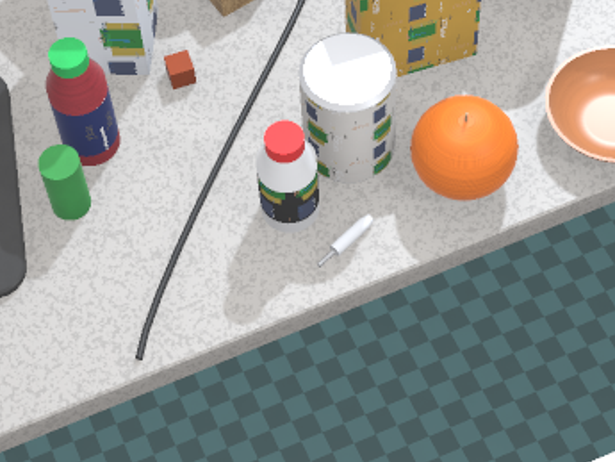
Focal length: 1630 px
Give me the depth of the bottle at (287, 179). 1.24 meters
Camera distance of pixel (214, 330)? 1.26 meters
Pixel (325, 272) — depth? 1.28 meters
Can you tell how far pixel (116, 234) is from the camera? 1.31 meters
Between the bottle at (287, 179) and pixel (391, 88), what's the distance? 0.10 meters
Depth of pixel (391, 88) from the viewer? 1.24 meters
